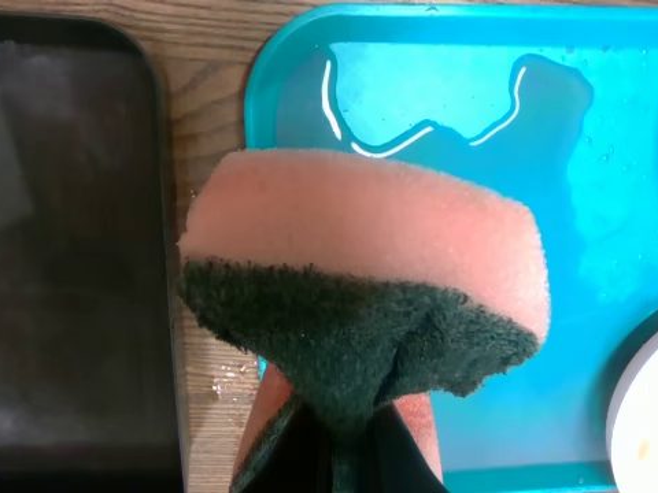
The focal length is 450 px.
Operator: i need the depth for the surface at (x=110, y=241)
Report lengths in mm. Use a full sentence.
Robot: Measured from the camera, the surface at (x=110, y=241) is 241 millimetres away.
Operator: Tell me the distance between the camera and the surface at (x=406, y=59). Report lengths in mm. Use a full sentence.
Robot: The surface at (x=406, y=59) lies at roughly 219 millimetres from the camera.
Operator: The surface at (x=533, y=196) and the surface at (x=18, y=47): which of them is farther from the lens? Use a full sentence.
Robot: Of the surface at (x=533, y=196) and the surface at (x=18, y=47), the more distant from the viewpoint is the surface at (x=533, y=196).
